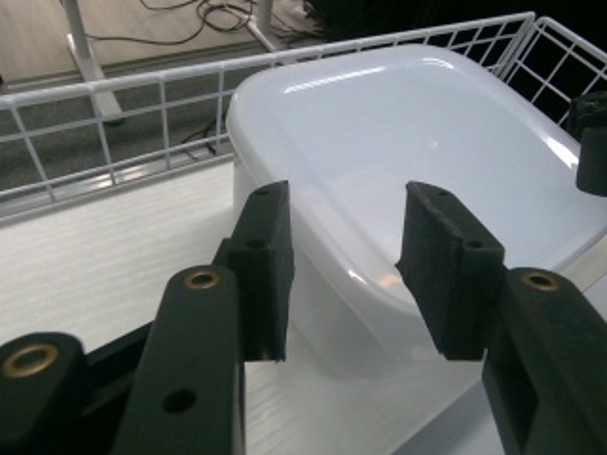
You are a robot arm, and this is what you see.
Input: What is the direct line distance between the spot at pixel 488,194 and the spot at pixel 442,201 in cm?
Output: Looks like 6.6 cm.
Input: Checking: how far is the spot at pixel 190,237 from the spot at pixel 448,256 in cm?
Output: Straight line: 13.3 cm.
Input: If I'm looking through this camera, how far away is the spot at pixel 488,194 in cm?
Output: Depth: 14.6 cm.
Input: Now determine: the spot at pixel 499,186 or the spot at pixel 448,256, which is farther from the camera?
Output: That's the spot at pixel 499,186.
Input: Estimate the camera's range to the spot at pixel 441,72. Report lengths in cm.
Output: 17.3 cm from the camera.
Input: depth from camera for the spot at pixel 120,260
Report lengths in cm.
Output: 17.4 cm.
Input: What's the distance from my viewpoint to the spot at pixel 442,201 in cm?
Output: I'd say 9.1 cm.
Input: Range to the spot at pixel 190,237 in cm?
Output: Maybe 18.6 cm.
